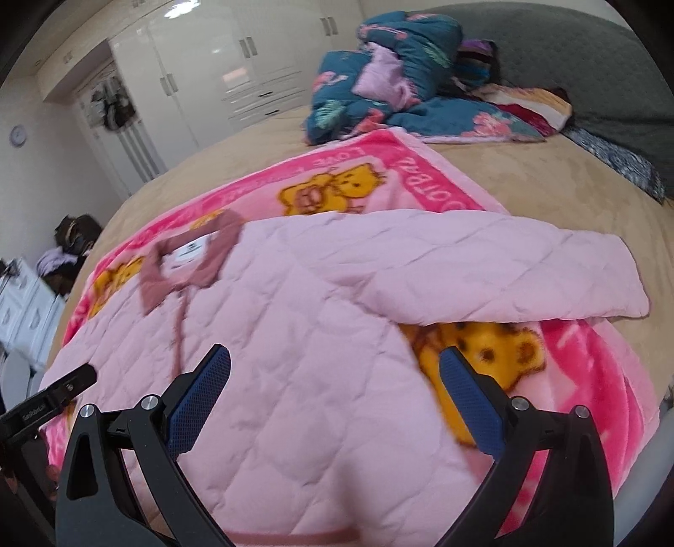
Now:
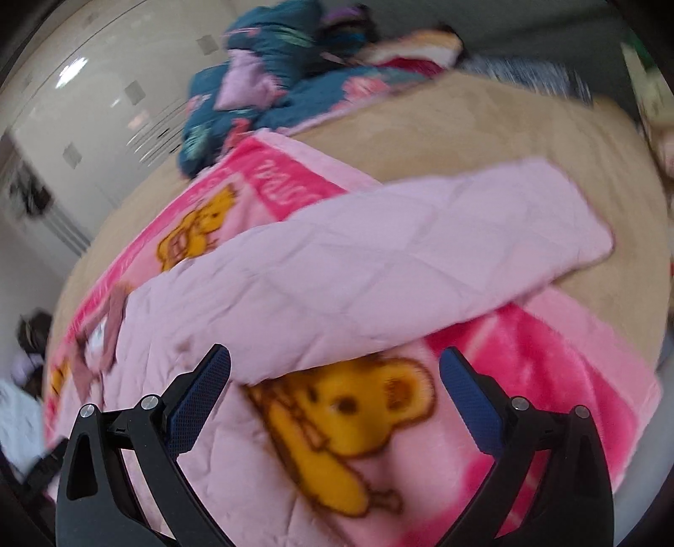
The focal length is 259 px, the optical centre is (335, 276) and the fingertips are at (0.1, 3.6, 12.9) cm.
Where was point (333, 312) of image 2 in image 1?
[495, 288]
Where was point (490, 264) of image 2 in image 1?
[581, 290]
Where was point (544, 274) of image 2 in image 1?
[607, 309]
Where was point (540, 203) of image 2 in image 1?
[612, 265]
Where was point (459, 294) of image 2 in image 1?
[565, 300]
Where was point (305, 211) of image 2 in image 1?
[456, 212]
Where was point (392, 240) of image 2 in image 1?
[529, 254]
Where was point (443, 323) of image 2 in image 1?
[553, 315]
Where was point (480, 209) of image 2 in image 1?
[578, 255]
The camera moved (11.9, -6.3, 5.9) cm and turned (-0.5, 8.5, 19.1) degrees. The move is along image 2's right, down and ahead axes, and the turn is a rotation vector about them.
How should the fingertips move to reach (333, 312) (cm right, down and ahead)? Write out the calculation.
Same point in image 1: (495, 288)
Lens distortion: too large to triangulate
Estimated depth ≈ 17.2 cm
Right of the camera = (x - centre x) · depth / focal length = (333 - 335) · 17.2 / 259 = -0.1 cm
Down from the camera = (y - centre y) · depth / focal length = (312 - 276) · 17.2 / 259 = 2.4 cm
From the fingertips = (right, down, depth) - fingertips = (-0.1, 2.4, 17.2) - (0.1, 3.6, 12.9) = (-0.2, -1.2, 4.3) cm
Would the fingertips close on that exact spot? no
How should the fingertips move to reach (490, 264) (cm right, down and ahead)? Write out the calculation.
Same point in image 1: (581, 290)
Lens distortion: too large to triangulate
Estimated depth ≈ 16.7 cm
Right of the camera ≈ 11.5 cm
Down from the camera ≈ -0.9 cm
From the fingertips = (right, down, depth) - fingertips = (11.5, -0.9, 16.7) - (0.1, 3.6, 12.9) = (11.4, -4.5, 3.8) cm
Would the fingertips close on that exact spot? no
